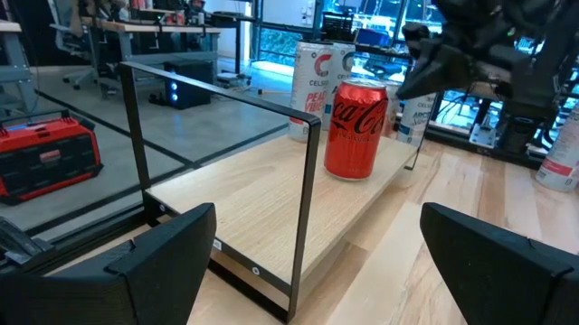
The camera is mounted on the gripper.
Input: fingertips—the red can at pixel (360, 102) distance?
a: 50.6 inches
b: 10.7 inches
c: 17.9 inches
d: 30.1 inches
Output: b
